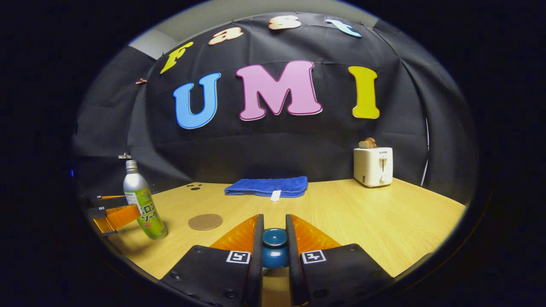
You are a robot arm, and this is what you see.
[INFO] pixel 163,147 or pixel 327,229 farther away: pixel 163,147
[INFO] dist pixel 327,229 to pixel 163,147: 101.1 cm
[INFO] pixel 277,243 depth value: 9.0 cm
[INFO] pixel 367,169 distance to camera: 44.4 cm
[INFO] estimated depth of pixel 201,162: 71.2 cm
